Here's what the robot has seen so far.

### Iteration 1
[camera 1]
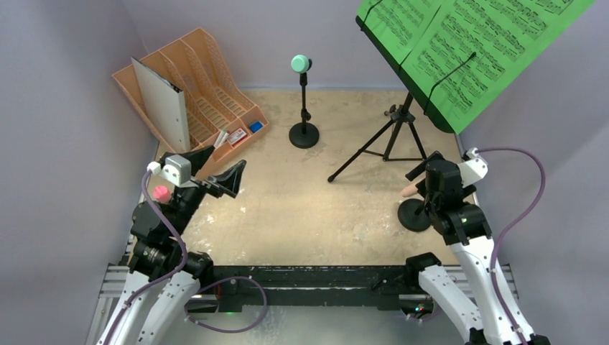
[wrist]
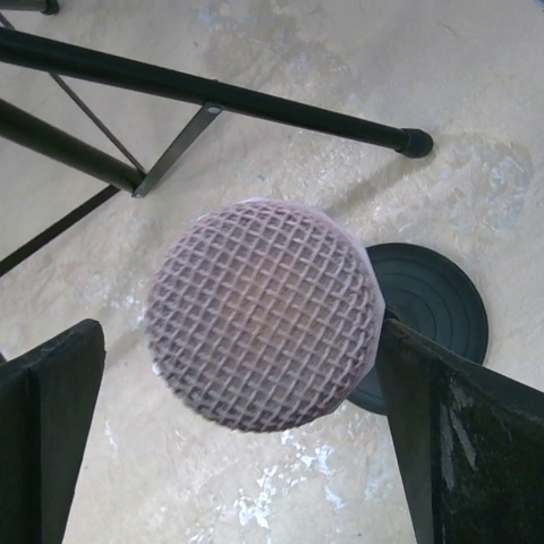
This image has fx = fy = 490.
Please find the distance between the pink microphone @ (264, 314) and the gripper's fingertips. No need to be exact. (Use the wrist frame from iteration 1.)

~4 cm


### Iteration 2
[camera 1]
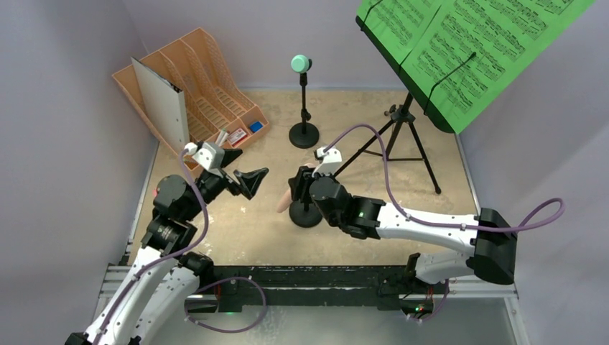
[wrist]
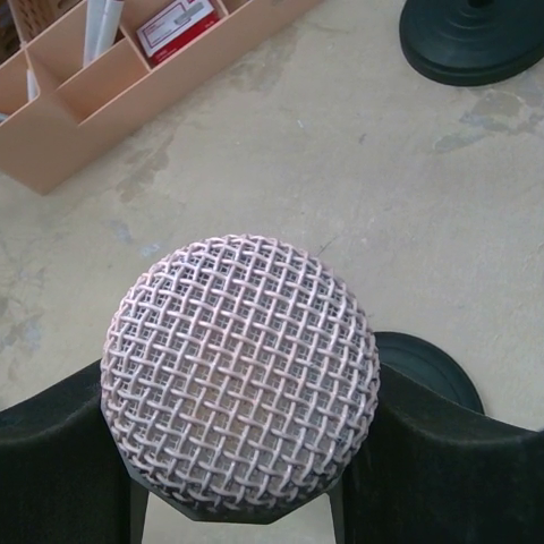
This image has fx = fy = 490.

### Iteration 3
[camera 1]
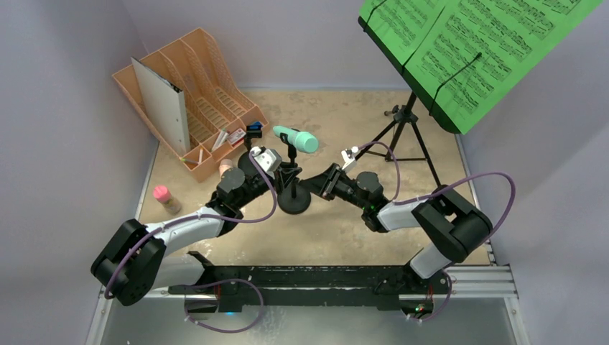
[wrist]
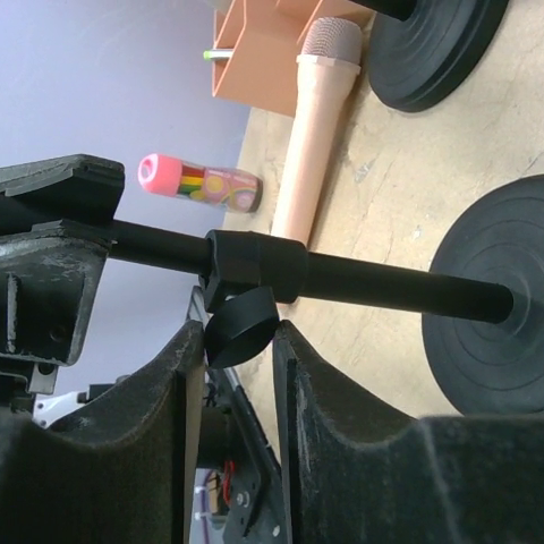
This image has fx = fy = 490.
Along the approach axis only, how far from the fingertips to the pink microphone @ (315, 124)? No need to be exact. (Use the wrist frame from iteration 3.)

~25 cm

